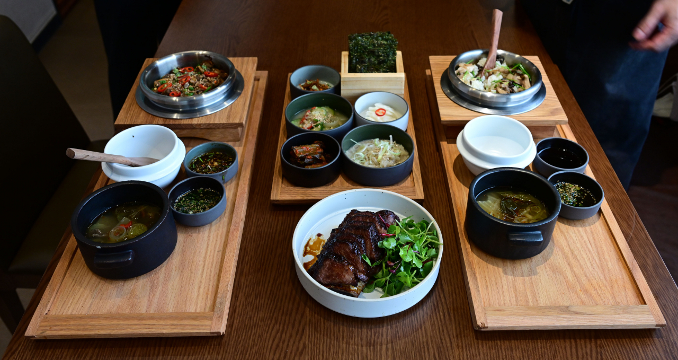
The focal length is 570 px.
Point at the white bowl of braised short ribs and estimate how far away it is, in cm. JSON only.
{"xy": [367, 253], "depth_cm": 80.4}
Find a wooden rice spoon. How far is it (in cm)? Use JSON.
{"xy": [108, 157], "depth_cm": 89.7}
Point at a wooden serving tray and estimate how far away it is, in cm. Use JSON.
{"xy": [166, 285], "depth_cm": 83.3}
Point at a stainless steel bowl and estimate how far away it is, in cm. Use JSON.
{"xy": [182, 62], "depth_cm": 119.2}
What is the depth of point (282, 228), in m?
0.934
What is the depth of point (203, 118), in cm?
106.2
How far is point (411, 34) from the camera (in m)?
1.410
